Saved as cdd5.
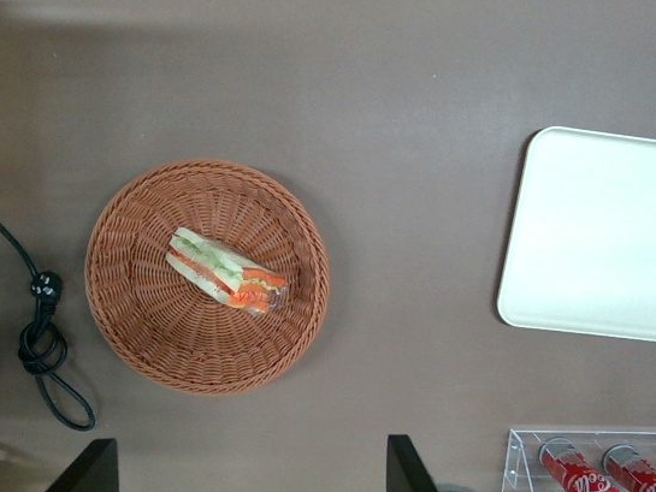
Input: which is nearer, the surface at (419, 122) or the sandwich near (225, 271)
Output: The sandwich near (225, 271)
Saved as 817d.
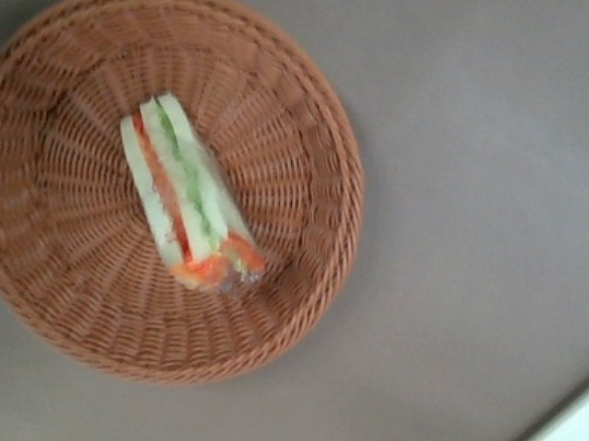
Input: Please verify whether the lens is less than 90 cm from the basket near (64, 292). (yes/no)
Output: Yes
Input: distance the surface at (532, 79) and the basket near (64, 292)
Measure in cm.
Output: Approx. 40.1 cm
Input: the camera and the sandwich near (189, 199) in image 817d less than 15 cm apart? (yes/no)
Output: No
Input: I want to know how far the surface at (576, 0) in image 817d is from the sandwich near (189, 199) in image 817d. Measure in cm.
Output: Approx. 31.9 cm
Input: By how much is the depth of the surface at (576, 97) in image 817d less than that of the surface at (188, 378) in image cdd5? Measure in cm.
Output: 13.3 cm
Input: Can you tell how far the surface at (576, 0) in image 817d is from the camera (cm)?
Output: Approx. 43.1 cm
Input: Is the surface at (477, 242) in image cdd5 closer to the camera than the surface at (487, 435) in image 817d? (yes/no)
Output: No
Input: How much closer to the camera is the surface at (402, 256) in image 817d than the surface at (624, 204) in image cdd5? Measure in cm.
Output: 14.6 cm
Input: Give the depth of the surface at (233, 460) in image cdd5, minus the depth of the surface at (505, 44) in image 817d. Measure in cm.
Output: 21.0 cm
